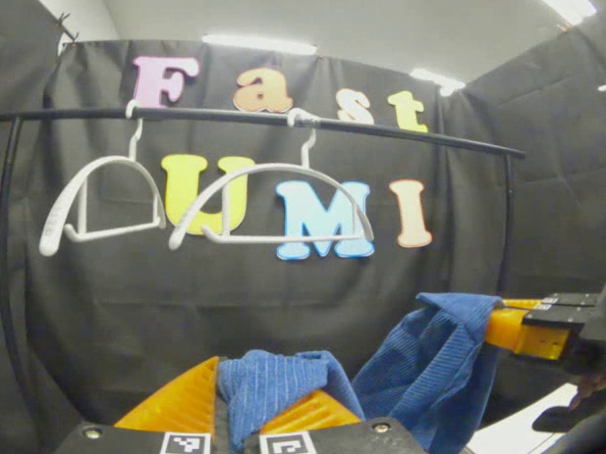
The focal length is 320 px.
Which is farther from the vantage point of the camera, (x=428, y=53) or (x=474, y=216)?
(x=428, y=53)

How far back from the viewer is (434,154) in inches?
49.65

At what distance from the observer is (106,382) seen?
0.770 meters

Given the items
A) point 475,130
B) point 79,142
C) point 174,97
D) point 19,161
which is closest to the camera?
point 19,161

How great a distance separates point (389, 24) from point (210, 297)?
2.741m

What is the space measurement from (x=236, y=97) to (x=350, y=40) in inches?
80.03

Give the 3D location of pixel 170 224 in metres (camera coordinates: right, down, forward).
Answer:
(-0.422, -0.005, 0.944)

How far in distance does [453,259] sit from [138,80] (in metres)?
1.483

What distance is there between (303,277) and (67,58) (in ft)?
4.661

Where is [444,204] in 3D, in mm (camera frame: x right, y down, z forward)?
(592, -88, 1210)

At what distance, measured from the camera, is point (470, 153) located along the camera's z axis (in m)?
1.268

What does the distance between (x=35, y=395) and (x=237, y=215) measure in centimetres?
106.6

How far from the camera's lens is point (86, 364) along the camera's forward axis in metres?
0.766

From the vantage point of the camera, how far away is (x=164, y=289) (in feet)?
2.916

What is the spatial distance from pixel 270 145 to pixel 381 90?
66.4 cm

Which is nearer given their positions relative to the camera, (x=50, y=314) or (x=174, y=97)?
(x=50, y=314)

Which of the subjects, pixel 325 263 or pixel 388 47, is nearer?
pixel 325 263

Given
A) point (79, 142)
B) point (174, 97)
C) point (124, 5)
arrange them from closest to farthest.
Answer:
1. point (79, 142)
2. point (174, 97)
3. point (124, 5)

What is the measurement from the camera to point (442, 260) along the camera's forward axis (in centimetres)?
113.7

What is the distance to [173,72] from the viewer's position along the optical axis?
3.533 ft

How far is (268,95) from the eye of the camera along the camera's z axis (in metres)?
1.189

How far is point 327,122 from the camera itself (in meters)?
0.452

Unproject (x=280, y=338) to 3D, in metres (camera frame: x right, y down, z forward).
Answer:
(-0.055, 0.399, 0.930)
